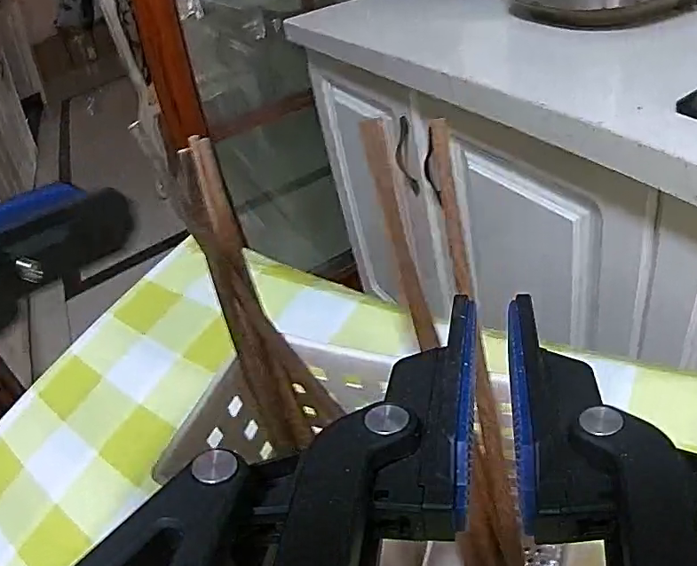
So which is further, the spot at <186, 322> or the spot at <244, 96>?
Answer:
the spot at <244, 96>
is the spot at <83, 459> nearer to camera compared to the spot at <534, 124>
Return a boolean.
Answer:
true
Is the spot at <678, 89> set back farther from the camera than the spot at <281, 509>? Return a boolean.
Answer:
true
What's the camera's distance to the spot at <658, 487>?
Answer:
63 mm
